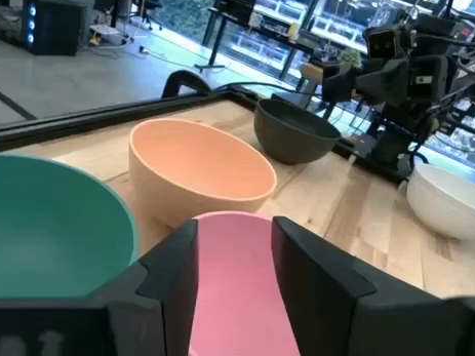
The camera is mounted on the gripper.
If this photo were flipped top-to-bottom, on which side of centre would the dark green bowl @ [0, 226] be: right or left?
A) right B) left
B
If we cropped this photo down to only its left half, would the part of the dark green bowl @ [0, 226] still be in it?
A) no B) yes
B
